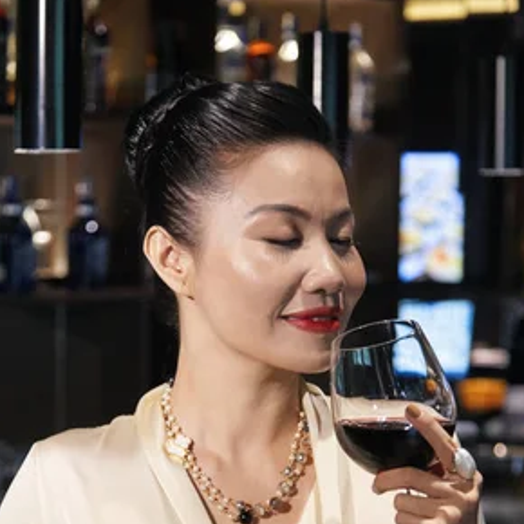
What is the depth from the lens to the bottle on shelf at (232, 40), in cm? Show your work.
Edge pixels: (230, 0), (230, 80)
Real size across the line of sight ≈ 21.2 cm
Size in the image = 80 − 0 = 80 px
Focal length ≈ 1820 px
Depth = focal length × real size / size in the image = 1820 × 21.2 / 80 = 482.3 cm
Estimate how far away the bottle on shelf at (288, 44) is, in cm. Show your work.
Edge pixels: (290, 12), (285, 83)
Real size across the line of sight ≈ 19.3 cm
Size in the image = √((290 − 285)² + (83 − 12)²) = 71 px
Depth = focal length × real size / size in the image = 1820 × 19.3 / 71 = 494.7 cm
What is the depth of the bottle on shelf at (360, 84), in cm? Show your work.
Edge pixels: (359, 24), (359, 133)
Real size across the line of sight ≈ 31.3 cm
Size in the image = 133 − 24 = 109 px
Depth = focal length × real size / size in the image = 1820 × 31.3 / 109 = 522.6 cm
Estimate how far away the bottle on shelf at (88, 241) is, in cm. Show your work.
Edge pixels: (89, 180), (88, 288)
Real size across the line of sight ≈ 25.4 cm
Size in the image = √((89 − 88)² + (288 − 180)²) = 108 px
Depth = focal length × real size / size in the image = 1820 × 25.4 / 108 = 428.0 cm
